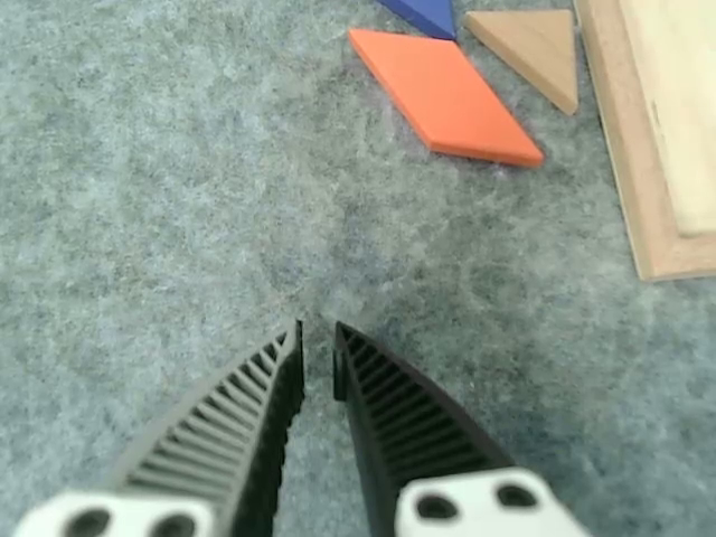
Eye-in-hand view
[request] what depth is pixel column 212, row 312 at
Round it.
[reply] I'd say 15cm.
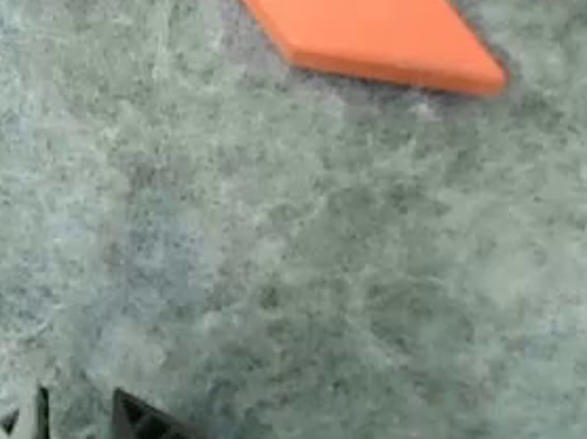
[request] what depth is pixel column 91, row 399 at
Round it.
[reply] I'd say 14cm.
